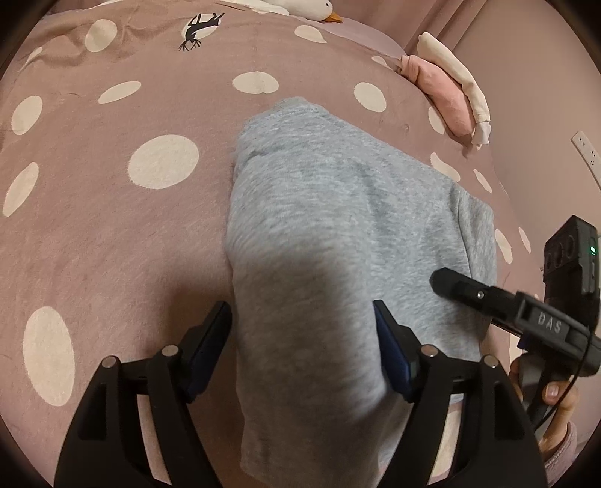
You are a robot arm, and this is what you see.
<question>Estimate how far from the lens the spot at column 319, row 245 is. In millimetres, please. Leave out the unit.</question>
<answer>98</answer>
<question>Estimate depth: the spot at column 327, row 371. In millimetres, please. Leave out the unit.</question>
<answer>78</answer>
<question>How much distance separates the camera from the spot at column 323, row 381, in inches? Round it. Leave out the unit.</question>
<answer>3</answer>
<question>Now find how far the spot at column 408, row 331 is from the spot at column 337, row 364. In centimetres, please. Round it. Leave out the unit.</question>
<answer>3</answer>
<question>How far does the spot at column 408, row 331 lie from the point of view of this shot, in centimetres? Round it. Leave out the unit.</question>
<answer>8</answer>
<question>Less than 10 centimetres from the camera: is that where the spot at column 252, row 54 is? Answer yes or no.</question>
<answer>no</answer>
